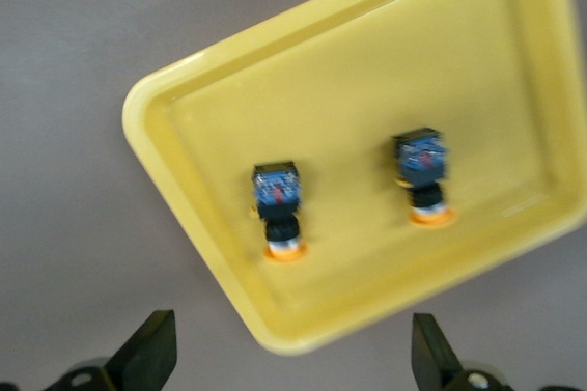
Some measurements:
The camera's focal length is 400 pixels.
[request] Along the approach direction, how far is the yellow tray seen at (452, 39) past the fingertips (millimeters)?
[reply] approximately 170 millimeters
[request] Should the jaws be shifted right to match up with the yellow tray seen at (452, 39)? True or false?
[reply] true
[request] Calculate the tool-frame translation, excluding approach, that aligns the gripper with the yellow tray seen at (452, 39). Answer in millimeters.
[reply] 113 millimeters right and 149 millimeters up
